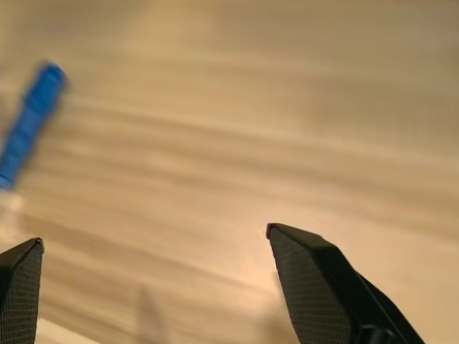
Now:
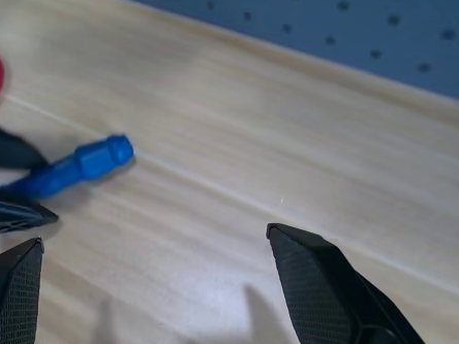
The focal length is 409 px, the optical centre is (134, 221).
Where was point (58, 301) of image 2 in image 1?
[63, 256]
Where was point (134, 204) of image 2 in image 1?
[117, 153]
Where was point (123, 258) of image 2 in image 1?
[116, 206]
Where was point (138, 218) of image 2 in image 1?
[122, 166]
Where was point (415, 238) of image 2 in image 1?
[393, 119]
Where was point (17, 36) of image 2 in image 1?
out of view
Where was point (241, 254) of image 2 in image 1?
[223, 176]
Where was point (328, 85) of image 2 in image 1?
out of view
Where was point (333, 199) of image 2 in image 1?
[304, 102]
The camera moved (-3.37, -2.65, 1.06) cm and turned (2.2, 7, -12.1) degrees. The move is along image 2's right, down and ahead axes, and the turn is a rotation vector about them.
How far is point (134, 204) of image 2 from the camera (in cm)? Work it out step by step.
In image 1: (117, 153)
Lens distortion: small
With the camera's turn undone = (117, 153) rotated by (-2.2, -7, 12.1) degrees = (80, 161)
Disparity in x = 80 - 134 = -54 px
Pixels from centre = 80 - 134 = -54 px
Depth = (focal length * move right - pixels from centre * move ahead) / disparity = (409 * (-3.37) - (-54) * 1.06) / (-54) = (-1378.33 - (-57.24)) / (-54) = -1321.09 / (-54) = 24.5 cm
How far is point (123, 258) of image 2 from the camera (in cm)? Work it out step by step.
In image 1: (116, 206)
Lens distortion: small
With the camera's turn undone = (116, 206) rotated by (-2.2, -7, 12.1) degrees = (68, 213)
Disparity in x = 68 - 123 = -55 px
Pixels from centre = 68 - 134 = -66 px
Depth = (focal length * move right - pixels from centre * move ahead) / disparity = (409 * (-3.37) - (-66) * 1.06) / (-55) = (-1378.33 - (-69.96)) / (-55) = -1308.37 / (-55) = 23.8 cm
